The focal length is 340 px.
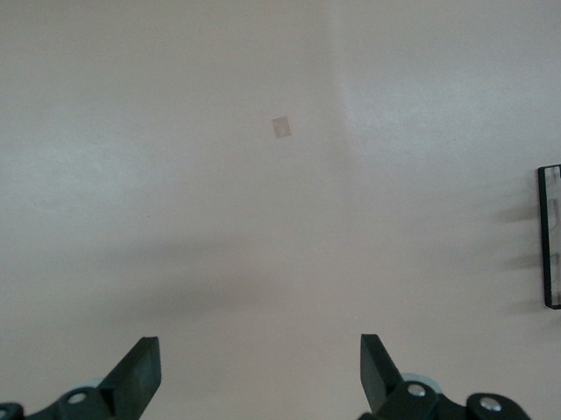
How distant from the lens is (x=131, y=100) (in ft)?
1.699

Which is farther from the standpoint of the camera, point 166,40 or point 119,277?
point 119,277

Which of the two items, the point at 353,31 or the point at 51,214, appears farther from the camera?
the point at 51,214

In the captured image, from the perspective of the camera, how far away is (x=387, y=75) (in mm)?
505

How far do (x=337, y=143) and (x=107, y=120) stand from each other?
357mm

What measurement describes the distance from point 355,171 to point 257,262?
20.9 centimetres

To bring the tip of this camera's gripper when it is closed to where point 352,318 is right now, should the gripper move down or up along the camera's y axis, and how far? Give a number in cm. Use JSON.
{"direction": "down", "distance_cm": 10.7}

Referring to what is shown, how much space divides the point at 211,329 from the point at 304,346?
0.154m

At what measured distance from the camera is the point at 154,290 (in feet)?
1.799

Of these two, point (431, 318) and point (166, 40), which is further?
point (431, 318)

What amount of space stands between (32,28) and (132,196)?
291 mm

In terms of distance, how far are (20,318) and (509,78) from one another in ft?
2.824

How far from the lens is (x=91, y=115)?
0.522 metres

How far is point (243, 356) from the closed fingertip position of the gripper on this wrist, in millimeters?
432

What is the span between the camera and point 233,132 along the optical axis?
519mm

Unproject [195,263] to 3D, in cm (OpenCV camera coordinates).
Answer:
(-14.1, 8.0, 54.2)

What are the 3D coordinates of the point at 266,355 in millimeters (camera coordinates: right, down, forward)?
(-27, 233, 555)

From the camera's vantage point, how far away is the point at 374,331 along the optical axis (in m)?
0.546

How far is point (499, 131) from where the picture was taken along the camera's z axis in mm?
509

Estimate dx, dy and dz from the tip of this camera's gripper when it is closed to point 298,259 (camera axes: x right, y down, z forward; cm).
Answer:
(3.4, 1.0, 37.3)

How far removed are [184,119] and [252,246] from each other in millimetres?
222

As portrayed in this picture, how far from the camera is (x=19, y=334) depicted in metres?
0.562

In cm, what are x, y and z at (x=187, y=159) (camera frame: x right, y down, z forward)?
(-14.9, -8.4, 52.5)

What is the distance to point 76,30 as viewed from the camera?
0.509m

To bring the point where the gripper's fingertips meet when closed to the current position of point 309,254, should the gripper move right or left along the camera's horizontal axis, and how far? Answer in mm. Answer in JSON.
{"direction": "right", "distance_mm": 52}
